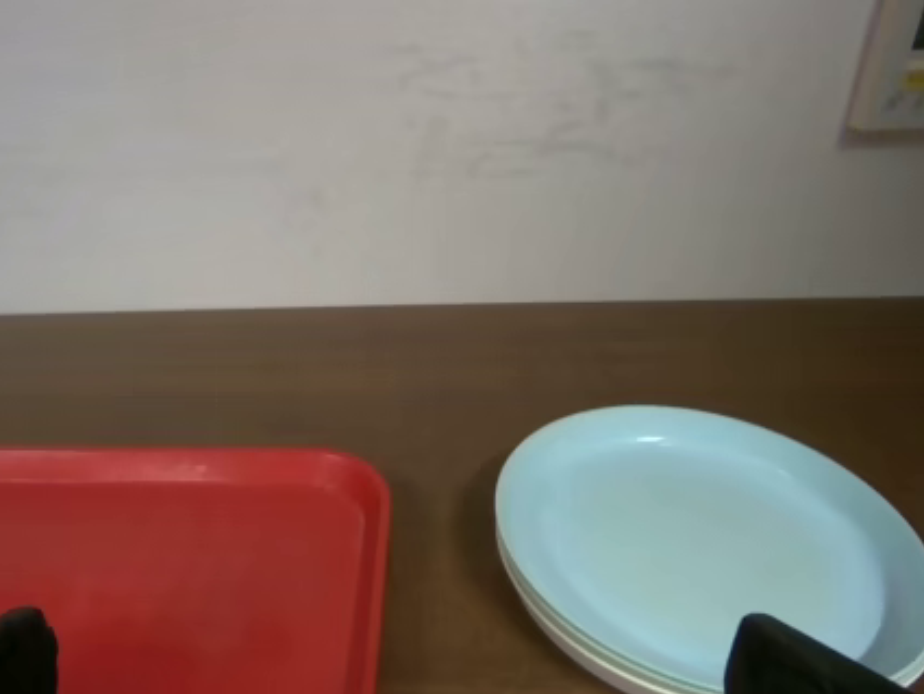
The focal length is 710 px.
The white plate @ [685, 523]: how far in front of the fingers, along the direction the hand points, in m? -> 0.223
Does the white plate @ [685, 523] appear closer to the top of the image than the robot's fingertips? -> yes
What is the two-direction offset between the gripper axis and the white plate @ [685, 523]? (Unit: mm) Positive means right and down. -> [149, 137]
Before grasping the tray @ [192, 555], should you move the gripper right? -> no
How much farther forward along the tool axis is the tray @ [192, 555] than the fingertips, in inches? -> 8.5
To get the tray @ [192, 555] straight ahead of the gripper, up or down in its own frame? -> down
